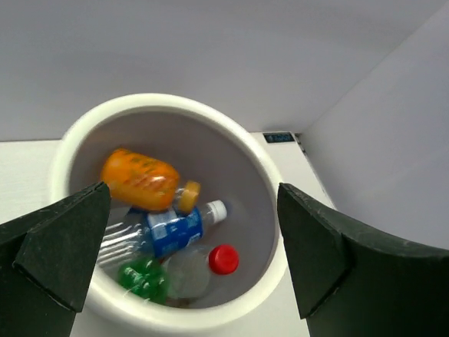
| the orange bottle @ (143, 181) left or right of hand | left |
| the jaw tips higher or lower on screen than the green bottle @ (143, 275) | higher |
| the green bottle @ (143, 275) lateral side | left |
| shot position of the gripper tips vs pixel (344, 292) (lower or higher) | higher |
